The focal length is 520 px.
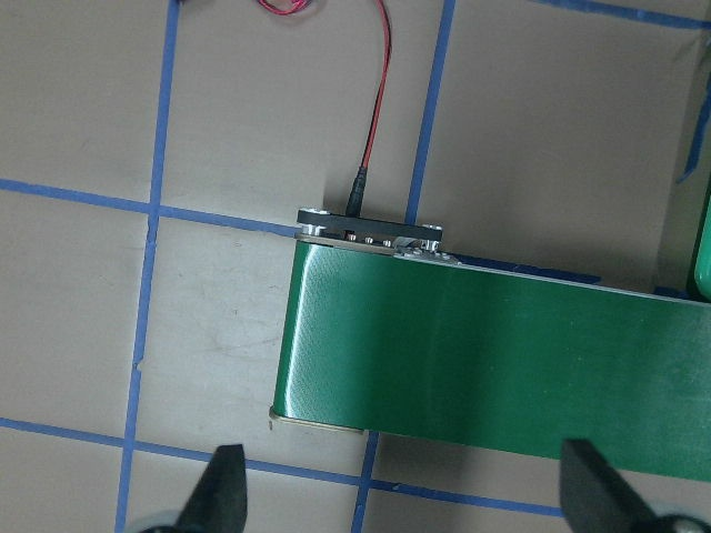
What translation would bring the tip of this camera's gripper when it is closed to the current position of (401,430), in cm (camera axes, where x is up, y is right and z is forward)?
(-7.8, 2.4, 27.1)

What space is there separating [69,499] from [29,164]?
33.8 centimetres

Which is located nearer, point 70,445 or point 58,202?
point 58,202

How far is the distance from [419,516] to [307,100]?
424mm

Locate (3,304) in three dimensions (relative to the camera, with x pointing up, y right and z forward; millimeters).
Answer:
(-35, -344, 499)

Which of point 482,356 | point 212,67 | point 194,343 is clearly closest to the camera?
point 482,356

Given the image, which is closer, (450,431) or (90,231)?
(450,431)

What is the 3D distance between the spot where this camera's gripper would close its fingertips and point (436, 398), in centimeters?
27.6

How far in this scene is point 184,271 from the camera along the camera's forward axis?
0.491 metres

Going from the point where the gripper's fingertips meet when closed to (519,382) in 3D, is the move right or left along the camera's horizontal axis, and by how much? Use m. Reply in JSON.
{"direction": "right", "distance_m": 0.120}

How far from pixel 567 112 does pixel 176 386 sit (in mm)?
452

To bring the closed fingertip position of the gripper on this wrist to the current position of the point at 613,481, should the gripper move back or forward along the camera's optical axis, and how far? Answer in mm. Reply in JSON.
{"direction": "back", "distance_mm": 41}

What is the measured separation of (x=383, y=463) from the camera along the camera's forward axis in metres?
0.517

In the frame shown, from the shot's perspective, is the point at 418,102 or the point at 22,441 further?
the point at 22,441

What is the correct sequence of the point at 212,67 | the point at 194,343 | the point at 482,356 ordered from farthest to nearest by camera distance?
the point at 194,343
the point at 212,67
the point at 482,356

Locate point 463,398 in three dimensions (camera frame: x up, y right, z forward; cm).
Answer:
(-10.7, 8.7, 42.6)

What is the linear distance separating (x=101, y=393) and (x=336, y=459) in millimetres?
242

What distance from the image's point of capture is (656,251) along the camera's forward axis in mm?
483

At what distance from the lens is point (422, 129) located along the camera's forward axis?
46.9 cm

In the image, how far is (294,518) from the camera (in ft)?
1.727

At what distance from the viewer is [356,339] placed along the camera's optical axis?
1.383ft

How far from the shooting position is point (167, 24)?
45.9 centimetres

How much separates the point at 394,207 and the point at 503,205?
10.1 cm

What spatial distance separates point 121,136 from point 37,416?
0.962ft

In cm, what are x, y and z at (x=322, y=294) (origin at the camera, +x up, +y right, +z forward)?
(-2.1, -2.9, 41.7)

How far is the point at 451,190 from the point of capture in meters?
0.477

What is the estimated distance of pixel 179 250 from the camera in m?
0.488
